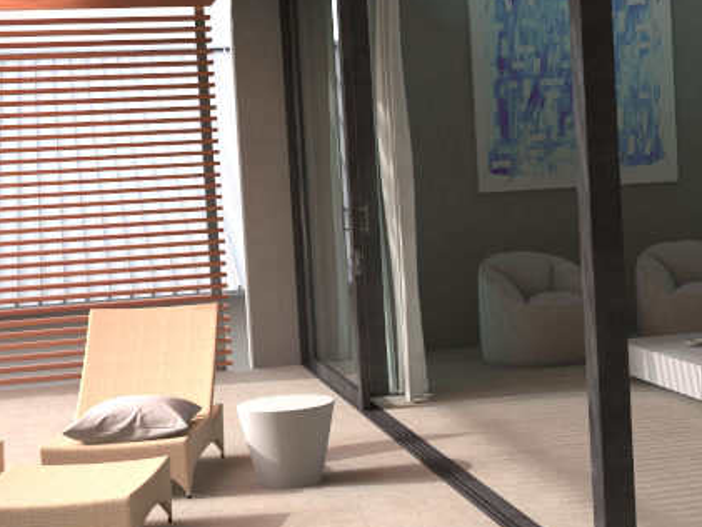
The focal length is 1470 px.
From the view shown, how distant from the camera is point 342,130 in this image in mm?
9236

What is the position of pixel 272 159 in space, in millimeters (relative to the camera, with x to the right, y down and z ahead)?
(-594, -803, 11449)

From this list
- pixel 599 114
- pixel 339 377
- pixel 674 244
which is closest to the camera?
pixel 599 114

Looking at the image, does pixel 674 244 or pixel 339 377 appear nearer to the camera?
pixel 339 377

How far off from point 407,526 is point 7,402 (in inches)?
199

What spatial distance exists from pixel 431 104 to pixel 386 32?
7.91 feet

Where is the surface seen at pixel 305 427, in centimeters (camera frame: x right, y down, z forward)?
(-21, 78, 710)

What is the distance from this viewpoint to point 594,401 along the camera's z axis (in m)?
5.32

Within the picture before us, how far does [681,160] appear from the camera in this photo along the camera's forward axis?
1206cm

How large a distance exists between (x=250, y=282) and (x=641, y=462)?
196 inches

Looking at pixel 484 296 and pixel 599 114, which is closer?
pixel 599 114

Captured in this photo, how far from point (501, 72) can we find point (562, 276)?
72.1 inches

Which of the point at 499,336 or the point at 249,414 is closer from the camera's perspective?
the point at 249,414

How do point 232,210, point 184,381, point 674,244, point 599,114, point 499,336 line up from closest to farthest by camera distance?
point 599,114 → point 184,381 → point 499,336 → point 674,244 → point 232,210

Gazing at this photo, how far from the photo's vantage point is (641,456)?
7.22 metres

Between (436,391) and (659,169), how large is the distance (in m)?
3.44

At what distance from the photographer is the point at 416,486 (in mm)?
7019

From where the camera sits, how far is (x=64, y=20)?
36.6 feet

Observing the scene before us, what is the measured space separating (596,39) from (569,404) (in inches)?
159

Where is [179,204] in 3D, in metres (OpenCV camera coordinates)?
(-1.79, -0.63, 15.80)

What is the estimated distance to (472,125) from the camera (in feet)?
38.5

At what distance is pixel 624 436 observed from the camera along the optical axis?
5.30 metres

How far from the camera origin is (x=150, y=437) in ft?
23.4
